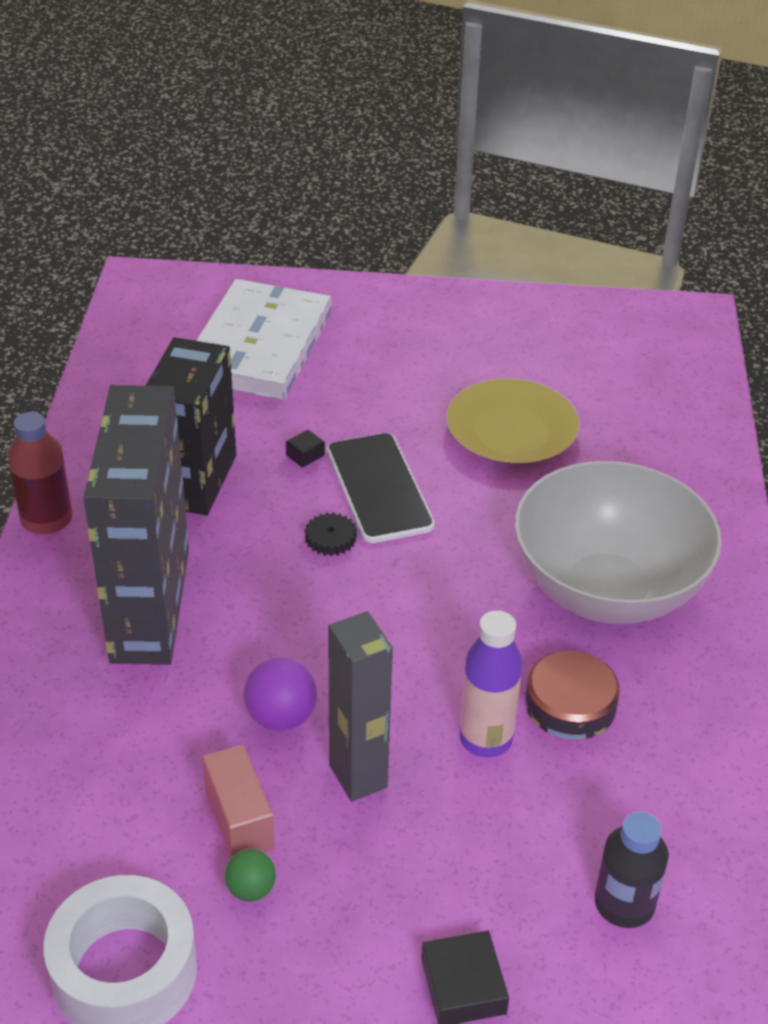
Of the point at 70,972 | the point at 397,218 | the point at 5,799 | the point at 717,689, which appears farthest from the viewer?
the point at 397,218

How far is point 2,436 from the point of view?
2926mm

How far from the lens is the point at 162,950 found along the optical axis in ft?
3.961

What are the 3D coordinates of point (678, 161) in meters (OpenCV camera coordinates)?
(0.482, -0.574, 2.464)

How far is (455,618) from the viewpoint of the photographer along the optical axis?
4.859ft

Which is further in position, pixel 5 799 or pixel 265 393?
pixel 265 393

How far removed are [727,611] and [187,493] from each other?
0.563m

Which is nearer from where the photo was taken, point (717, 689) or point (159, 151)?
point (717, 689)

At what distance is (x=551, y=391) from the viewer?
1.717m

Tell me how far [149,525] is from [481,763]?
14.34 inches

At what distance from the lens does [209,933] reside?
1219 millimetres

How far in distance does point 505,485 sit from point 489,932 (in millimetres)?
566

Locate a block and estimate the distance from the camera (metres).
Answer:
(238, 800), 1.254 metres

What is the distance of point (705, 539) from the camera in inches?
58.69

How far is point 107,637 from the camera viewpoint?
1403mm

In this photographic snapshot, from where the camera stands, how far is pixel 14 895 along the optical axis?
1242 mm

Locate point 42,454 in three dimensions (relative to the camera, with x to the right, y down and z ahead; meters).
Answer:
(-0.340, -0.057, 1.496)

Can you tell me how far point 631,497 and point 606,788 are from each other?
0.344 m
